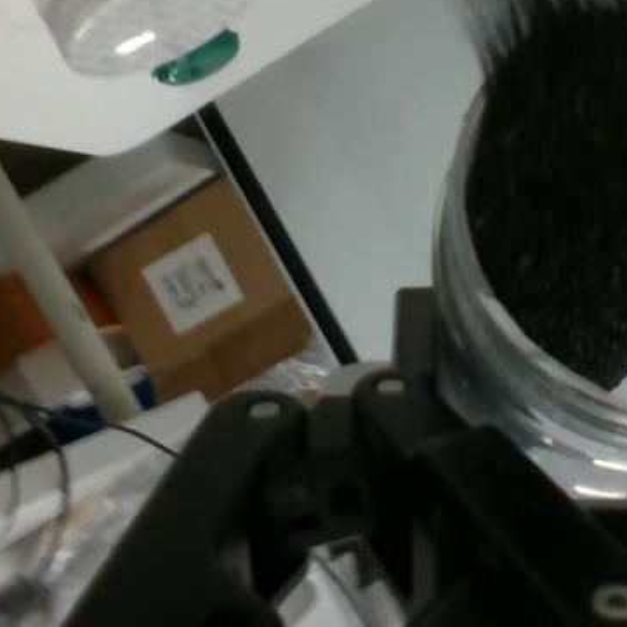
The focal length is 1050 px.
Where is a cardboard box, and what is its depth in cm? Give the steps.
Location: (197, 289)
Opposite edges: (156, 219), (246, 377)
Size in the image = sqrt((246 - 156)**2 + (377 - 219)**2) = 182 px
Physical size ~ 22.6 cm
Distance = focal length * physical size / size in the image = 1050 * 22.6 / 182 = 130.4 cm
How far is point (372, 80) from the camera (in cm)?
94.3
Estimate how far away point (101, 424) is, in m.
1.028
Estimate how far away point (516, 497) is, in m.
0.107
